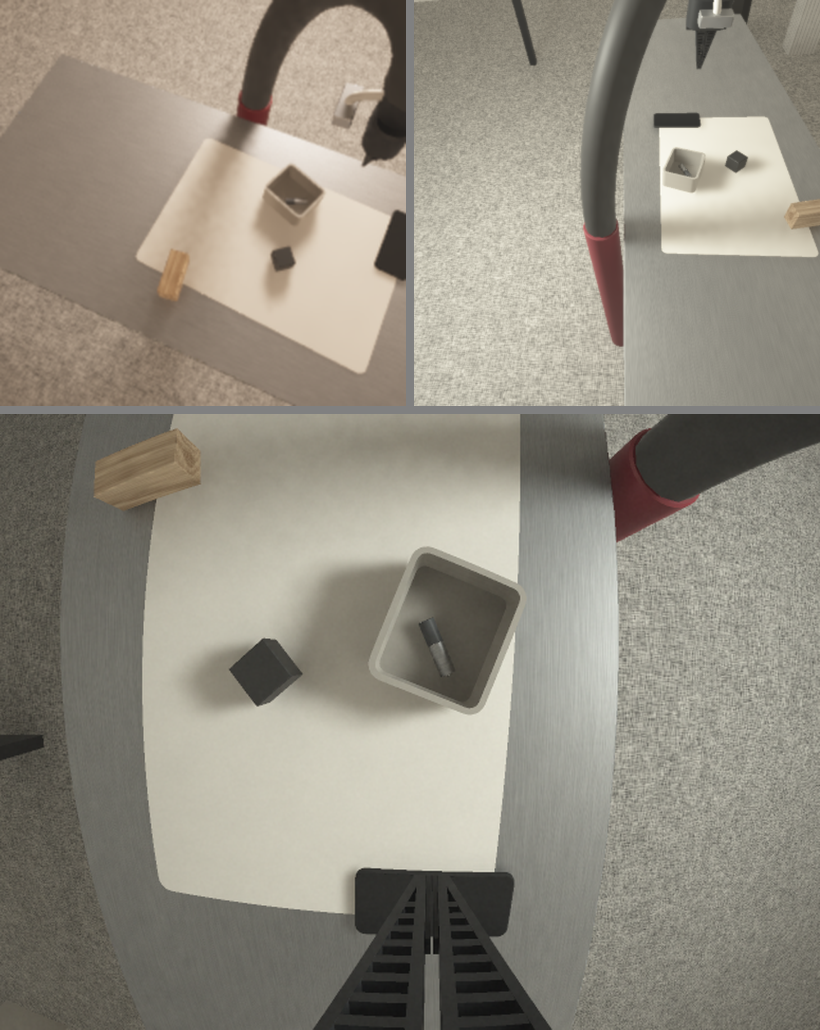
closer: pixel [78, 983] or the block at [147, 471] - The block at [147, 471]
distance between the phone at [473, 885] and the block at [147, 471] - 49.4 cm
deeper of the cube at [265, 671] and the phone at [473, 885] - The phone
the battery at [437, 648] camera distance - 37.6 cm
pixel [696, 518] range from camera - 114.9 cm
front-most of the bin at [463, 624], pixel [21, 940] - The bin at [463, 624]
pixel [193, 812] camera distance - 41.5 cm
camera range gap pixel [28, 626] over pixel [130, 931] - 74.9 cm
